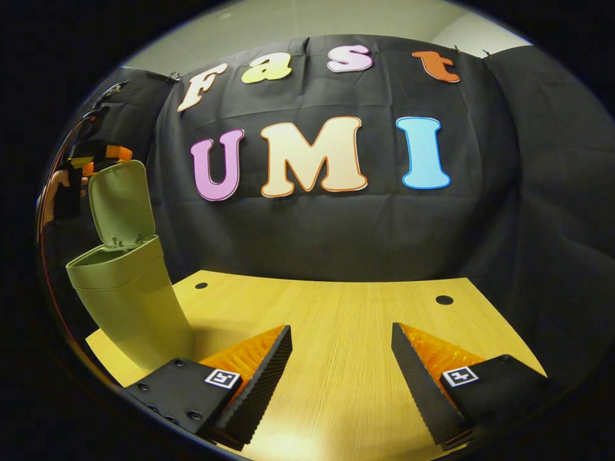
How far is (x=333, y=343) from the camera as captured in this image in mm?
354

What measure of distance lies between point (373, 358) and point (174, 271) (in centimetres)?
94.7

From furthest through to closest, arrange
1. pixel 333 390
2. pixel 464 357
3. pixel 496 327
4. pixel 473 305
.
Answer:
pixel 473 305 → pixel 496 327 → pixel 333 390 → pixel 464 357

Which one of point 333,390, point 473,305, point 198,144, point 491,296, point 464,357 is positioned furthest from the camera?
point 198,144

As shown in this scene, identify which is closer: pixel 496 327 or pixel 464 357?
pixel 464 357

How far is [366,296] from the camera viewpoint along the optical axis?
0.532m

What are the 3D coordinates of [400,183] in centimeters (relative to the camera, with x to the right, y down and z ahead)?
(27.3, -16.8, 57.6)

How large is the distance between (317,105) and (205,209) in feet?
1.983

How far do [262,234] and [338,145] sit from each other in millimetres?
417

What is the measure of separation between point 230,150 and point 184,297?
1.999ft

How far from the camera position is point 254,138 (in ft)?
2.261

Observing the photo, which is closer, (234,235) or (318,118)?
(318,118)

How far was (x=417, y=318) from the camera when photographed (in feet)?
1.277

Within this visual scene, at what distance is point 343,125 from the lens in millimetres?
602

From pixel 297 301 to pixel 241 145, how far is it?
63.9 centimetres

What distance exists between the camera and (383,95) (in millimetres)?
556

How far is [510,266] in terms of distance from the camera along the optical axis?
20.06 inches

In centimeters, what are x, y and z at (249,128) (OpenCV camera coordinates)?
(-23.0, -43.8, 69.1)

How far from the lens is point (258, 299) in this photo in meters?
0.568

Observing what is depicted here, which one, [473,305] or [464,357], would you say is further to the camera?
[473,305]

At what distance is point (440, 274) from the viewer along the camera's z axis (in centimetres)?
59.6

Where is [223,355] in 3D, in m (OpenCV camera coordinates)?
(-0.051, 0.077, 0.092)

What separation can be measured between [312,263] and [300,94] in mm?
710
